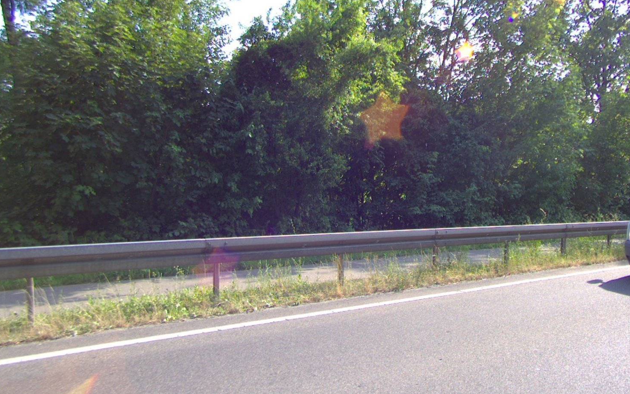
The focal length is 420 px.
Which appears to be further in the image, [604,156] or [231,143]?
[604,156]

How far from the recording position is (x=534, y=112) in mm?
14750

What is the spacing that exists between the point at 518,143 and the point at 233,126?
9340mm

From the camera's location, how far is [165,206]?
1024 cm

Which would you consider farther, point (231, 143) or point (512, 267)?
point (231, 143)

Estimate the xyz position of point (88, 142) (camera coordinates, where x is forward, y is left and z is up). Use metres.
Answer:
(7.41, 3.96, 0.92)

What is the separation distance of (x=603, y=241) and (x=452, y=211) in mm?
3994

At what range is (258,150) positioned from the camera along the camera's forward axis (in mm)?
9295

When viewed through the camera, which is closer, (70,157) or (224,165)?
(70,157)

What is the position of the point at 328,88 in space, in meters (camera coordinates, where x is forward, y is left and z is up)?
(10.02, -0.32, 2.50)

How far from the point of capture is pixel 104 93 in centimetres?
765

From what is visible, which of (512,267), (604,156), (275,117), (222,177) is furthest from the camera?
(604,156)

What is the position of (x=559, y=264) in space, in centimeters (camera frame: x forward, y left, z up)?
(836, -487, -127)

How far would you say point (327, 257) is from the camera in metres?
9.17

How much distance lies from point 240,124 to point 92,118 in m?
3.07

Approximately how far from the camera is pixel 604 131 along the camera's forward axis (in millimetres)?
19632

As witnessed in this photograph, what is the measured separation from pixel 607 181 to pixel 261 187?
14.6 meters

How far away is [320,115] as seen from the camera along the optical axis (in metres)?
9.71

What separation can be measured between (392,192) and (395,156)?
235cm

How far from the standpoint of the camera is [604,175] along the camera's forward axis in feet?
56.0

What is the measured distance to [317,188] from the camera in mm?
10581

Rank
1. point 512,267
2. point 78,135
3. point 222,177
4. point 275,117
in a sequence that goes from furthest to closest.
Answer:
point 275,117 > point 222,177 > point 512,267 > point 78,135

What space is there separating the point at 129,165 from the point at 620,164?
60.1 feet
